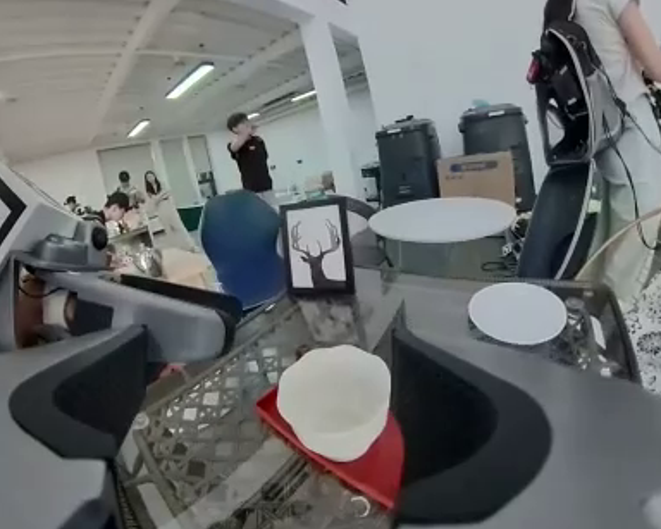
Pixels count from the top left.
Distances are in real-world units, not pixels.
distance between pixel (400, 205) and pixel (222, 202): 85 centimetres
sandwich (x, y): not in frame
distance camera to the white cup: 23 centimetres
